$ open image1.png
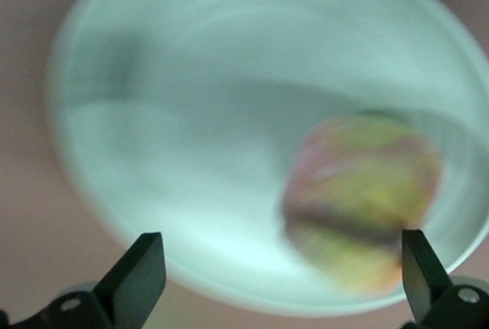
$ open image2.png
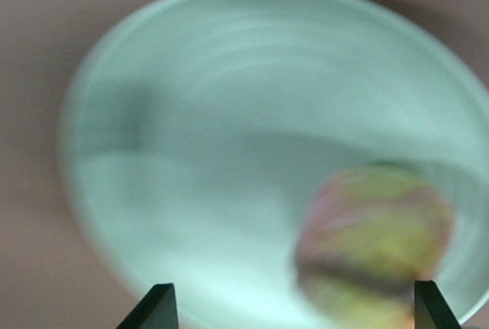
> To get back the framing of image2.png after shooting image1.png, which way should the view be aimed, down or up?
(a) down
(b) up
(b) up
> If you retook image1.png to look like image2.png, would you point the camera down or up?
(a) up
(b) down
(a) up
